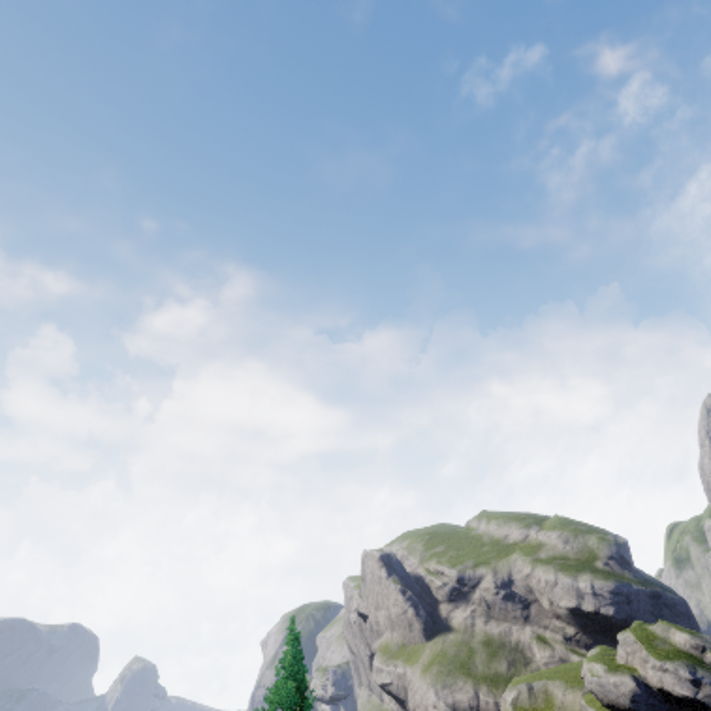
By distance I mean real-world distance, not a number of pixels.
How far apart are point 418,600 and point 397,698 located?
1136 centimetres

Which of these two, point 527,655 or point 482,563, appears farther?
point 482,563

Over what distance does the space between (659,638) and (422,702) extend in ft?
103

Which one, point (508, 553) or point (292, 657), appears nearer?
point (292, 657)

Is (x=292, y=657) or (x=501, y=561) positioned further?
(x=501, y=561)

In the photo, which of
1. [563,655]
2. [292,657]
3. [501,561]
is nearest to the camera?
[292,657]

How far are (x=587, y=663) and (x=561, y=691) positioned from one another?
1170 centimetres

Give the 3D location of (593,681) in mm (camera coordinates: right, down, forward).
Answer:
(18941, 25280, 48464)

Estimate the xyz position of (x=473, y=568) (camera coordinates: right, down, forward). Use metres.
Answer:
(15.79, 27.28, 79.96)

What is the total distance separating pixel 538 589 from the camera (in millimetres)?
74127

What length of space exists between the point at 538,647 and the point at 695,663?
2820 centimetres

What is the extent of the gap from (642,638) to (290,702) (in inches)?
1310

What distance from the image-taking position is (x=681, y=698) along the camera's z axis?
44.8m

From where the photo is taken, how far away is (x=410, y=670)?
75534 mm

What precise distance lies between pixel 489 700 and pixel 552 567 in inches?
634

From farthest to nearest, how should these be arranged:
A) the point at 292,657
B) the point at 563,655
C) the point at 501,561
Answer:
1. the point at 501,561
2. the point at 563,655
3. the point at 292,657

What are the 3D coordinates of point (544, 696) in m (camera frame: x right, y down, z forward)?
(18.65, 32.55, 60.20)

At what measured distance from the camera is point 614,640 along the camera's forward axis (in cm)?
6983

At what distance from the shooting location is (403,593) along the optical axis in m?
80.9

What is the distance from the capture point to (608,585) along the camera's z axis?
6886cm

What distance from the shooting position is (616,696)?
47.3 m

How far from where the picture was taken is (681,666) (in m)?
45.2

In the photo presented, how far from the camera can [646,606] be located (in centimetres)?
6890
